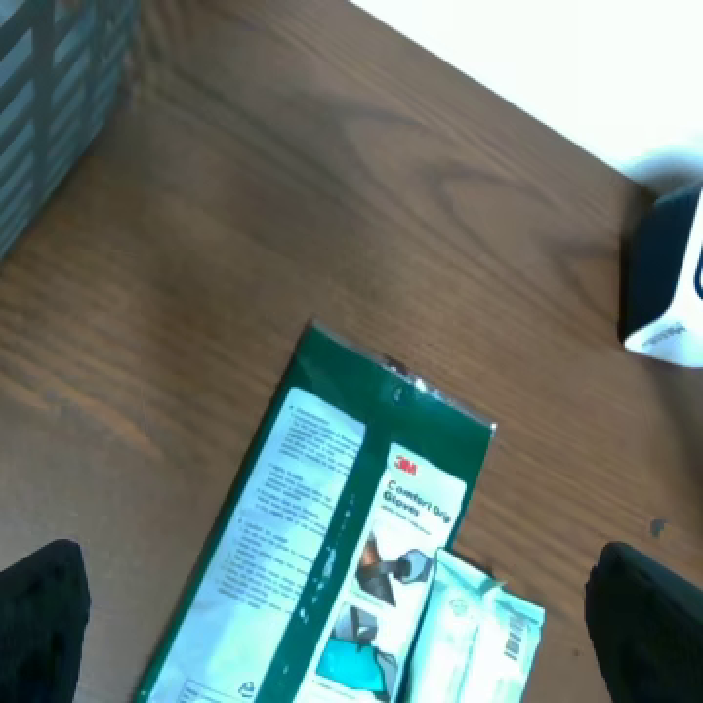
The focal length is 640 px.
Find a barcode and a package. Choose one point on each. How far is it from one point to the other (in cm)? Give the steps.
Barcode: at (516, 618), depth ≈ 38.1 cm
Package: at (295, 621), depth ≈ 33.4 cm
Gap across the image ≈ 13.2 cm
Depth gap = 38.1 - 33.4 = 4.7 cm
Straight-line distance = √(gap across the image² + depth gap²) = √(13.2² + 4.7²) = 14.0 cm
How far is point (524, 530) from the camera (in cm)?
41.4
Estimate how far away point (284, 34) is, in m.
0.44
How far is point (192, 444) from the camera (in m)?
0.35
